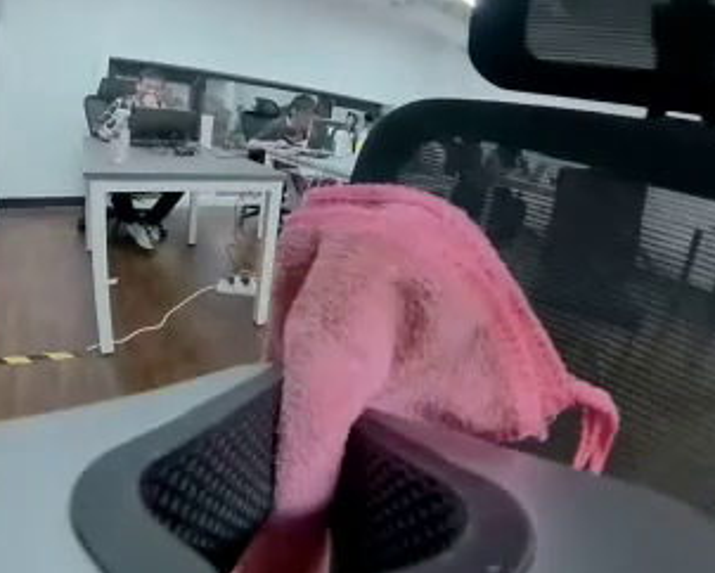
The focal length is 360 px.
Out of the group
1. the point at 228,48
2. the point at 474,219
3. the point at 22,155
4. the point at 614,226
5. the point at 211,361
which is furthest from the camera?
the point at 228,48

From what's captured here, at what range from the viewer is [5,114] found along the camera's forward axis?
1.757m

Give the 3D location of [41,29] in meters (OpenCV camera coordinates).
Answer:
(-2.414, -1.830, 1.604)

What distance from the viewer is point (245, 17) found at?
258.3 cm

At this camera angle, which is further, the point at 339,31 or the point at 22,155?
the point at 339,31

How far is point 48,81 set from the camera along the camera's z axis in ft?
6.091

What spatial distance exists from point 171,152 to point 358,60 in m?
3.030

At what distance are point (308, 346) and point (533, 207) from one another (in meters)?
0.213

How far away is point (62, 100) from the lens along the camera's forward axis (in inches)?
78.94

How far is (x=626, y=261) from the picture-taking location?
7.78 inches

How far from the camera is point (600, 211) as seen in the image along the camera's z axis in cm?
21.2

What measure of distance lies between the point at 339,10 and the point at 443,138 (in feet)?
13.112

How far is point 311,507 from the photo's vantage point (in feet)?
0.323

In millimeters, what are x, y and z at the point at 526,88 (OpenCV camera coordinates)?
(144, -153, 251)

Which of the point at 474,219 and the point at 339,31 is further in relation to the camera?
the point at 339,31

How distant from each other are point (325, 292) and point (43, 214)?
10.865ft

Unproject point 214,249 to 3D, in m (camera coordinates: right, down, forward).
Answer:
(-1.019, -0.236, 2.416)

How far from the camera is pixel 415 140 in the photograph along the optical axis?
300mm

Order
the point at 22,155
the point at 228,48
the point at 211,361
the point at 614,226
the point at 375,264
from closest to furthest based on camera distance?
the point at 375,264
the point at 614,226
the point at 211,361
the point at 22,155
the point at 228,48

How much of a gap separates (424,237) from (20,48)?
339.7cm

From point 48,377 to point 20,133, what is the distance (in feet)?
7.547

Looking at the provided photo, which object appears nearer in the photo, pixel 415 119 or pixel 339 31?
pixel 415 119

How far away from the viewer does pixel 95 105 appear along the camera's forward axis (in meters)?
1.893
